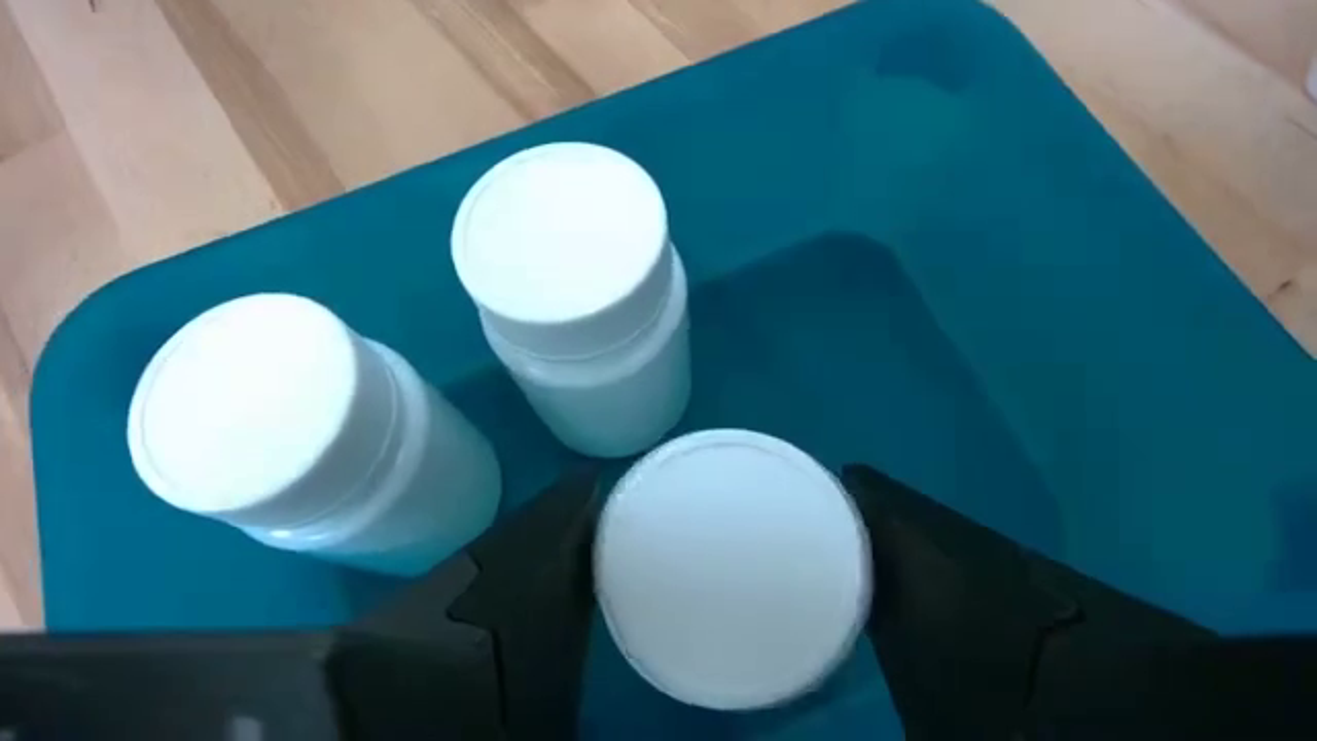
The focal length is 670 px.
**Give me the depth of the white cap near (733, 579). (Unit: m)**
I'd say 0.084 m.

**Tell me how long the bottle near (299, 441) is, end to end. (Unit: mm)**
I make the bottle near (299, 441) about 75 mm.

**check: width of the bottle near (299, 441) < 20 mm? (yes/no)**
No.

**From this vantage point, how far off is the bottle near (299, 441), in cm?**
The depth is 9.5 cm.

